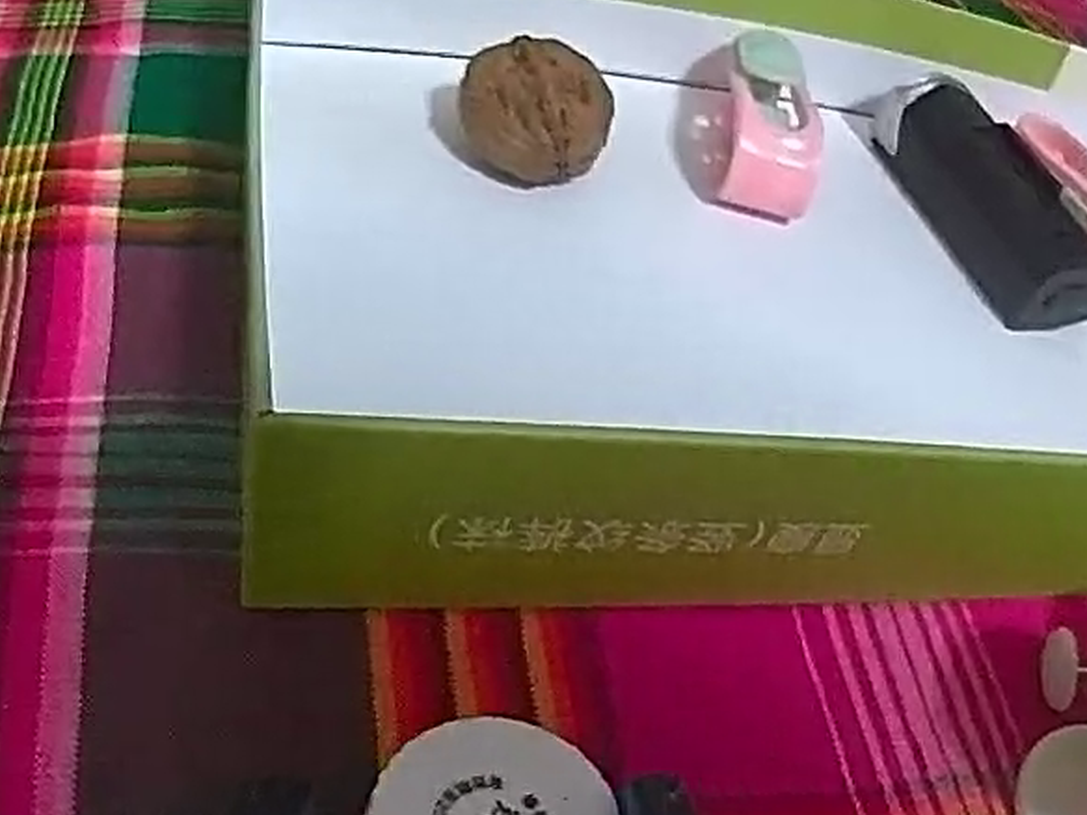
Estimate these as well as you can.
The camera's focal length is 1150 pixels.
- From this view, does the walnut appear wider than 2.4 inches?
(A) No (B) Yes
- (A) No
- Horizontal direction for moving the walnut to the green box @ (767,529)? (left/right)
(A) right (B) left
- (A) right
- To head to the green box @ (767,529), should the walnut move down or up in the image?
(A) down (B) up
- (A) down
